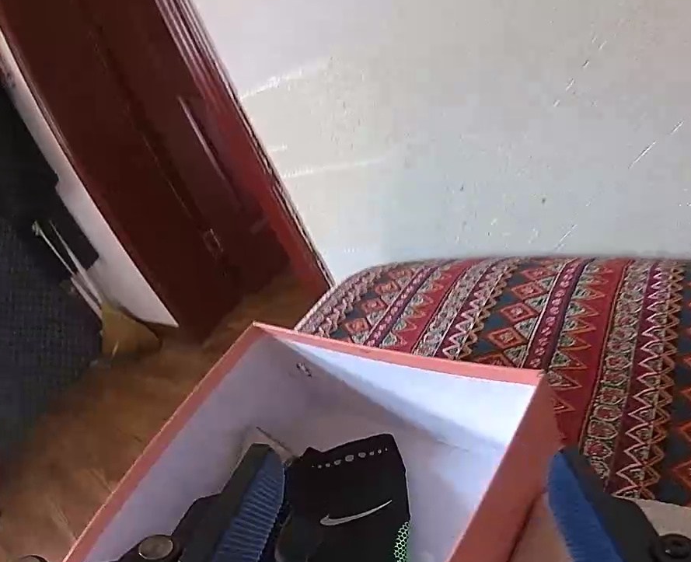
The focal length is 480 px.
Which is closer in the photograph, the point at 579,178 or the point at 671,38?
the point at 671,38

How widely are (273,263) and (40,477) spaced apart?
1377 millimetres

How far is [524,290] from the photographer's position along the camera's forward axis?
1.708 feet

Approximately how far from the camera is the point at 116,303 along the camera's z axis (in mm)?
2035

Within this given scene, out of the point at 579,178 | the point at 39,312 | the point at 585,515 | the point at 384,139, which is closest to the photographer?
the point at 585,515

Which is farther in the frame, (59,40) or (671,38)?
(59,40)

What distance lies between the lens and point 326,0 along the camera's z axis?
58.0cm

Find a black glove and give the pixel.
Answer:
(351, 529)

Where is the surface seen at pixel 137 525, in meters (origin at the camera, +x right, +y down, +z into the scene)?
(-0.184, 0.199, 0.340)

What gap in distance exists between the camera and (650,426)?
31.6cm

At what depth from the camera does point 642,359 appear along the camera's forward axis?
371 mm

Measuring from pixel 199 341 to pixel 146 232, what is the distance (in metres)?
0.469

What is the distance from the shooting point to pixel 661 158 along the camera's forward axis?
0.464 m

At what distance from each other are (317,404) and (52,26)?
1.612 meters

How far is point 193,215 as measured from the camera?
1.756 meters

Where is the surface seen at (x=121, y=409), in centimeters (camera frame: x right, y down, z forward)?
(-89.6, 47.7, 168.9)

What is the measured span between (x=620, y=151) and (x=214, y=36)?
2.154 feet

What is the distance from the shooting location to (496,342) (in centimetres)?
47.4
